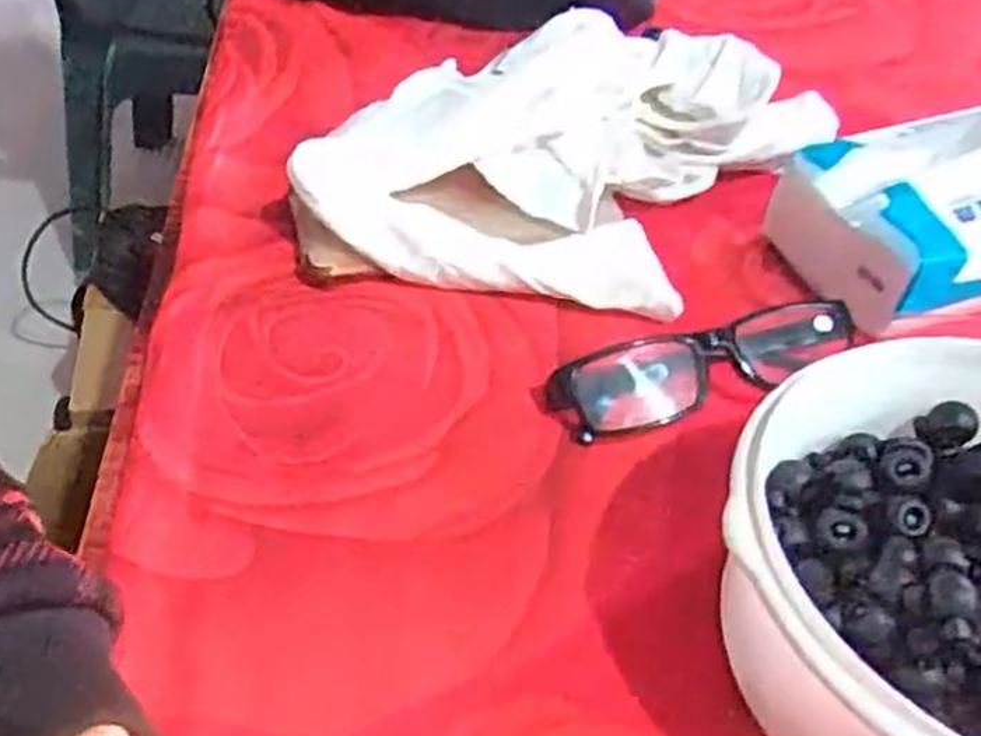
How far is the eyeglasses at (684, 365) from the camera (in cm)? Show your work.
Endpoints: (546, 409), (854, 326)
Real size ≈ 13.5 cm
Size in pixels = sqrt((854 - 546)^2 + (409 - 326)^2) = 319 px
Focal length ≈ 960 px
Distance = focal length * real size / size in pixels = 960 * 13.5 / 319 = 40.6 cm
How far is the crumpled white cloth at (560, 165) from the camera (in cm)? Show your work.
Endpoints: (286, 175), (837, 120)
Real size ≈ 28.2 cm
Size in pixels = sqrt((837 - 286)^2 + (175 - 120)^2) = 554 px
Distance = focal length * real size / size in pixels = 960 * 28.2 / 554 = 48.9 cm
